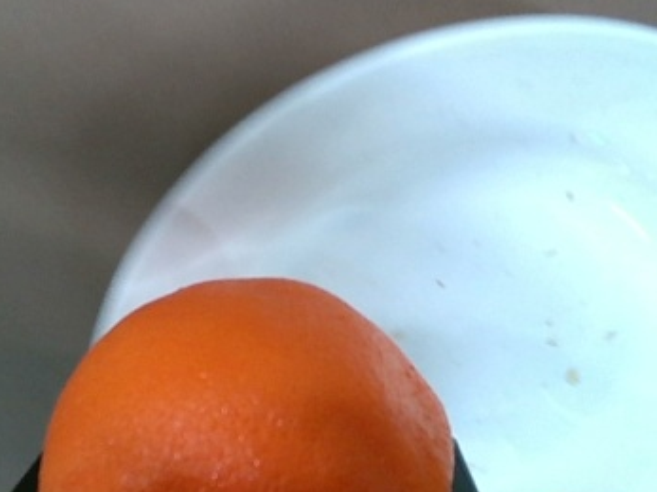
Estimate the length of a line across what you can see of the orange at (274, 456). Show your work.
True span: about 7.3 cm
Opposite edges: (42, 456), (451, 456)
Span in the image = 451 - 42 = 409 px
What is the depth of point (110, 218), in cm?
20.8
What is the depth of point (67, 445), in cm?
12.6
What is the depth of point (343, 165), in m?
0.189
